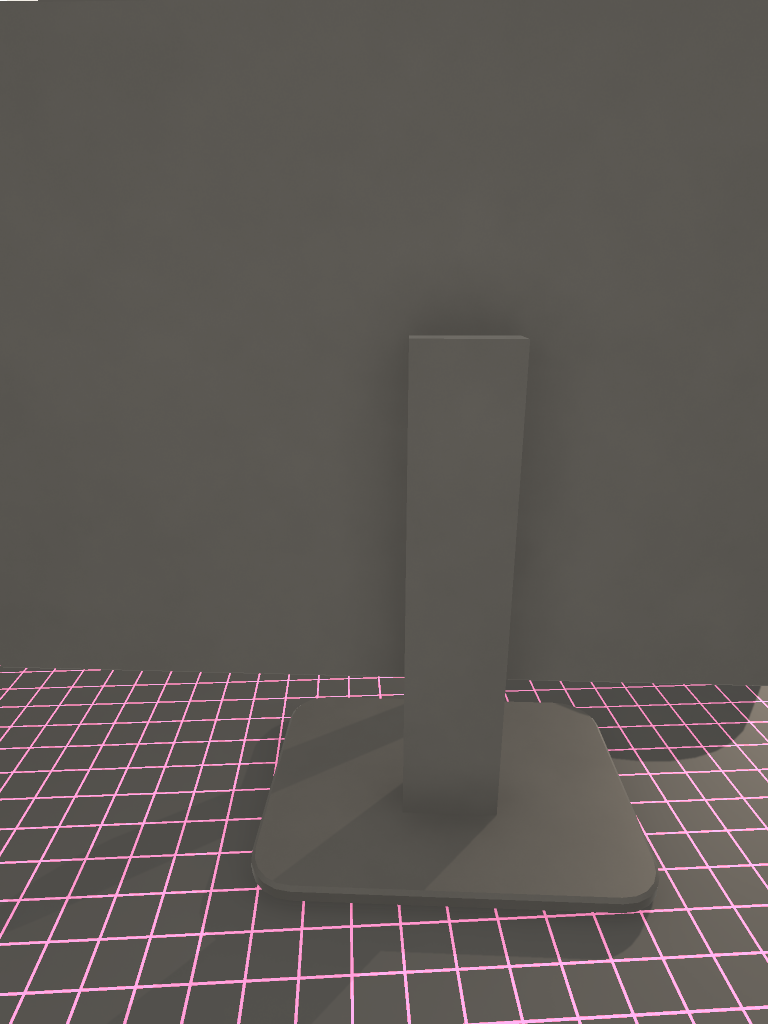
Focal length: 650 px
Operator: What distance is the surface at (506, 125) from the camera at, in centimetres? Roughly is fine.
Robot: 29 cm.
Operator: The surface at (327, 678) vs the monitor seen at (270, 398): is the first one nearer the camera? Answer yes or no.
Robot: No.
Operator: The surface at (65, 148) — depth, in centimetres? Roughly is fine.
Robot: 30 cm.
Operator: Report the depth value at the surface at (740, 277). In centimetres, please. Roughly is fine.
Robot: 31 cm.
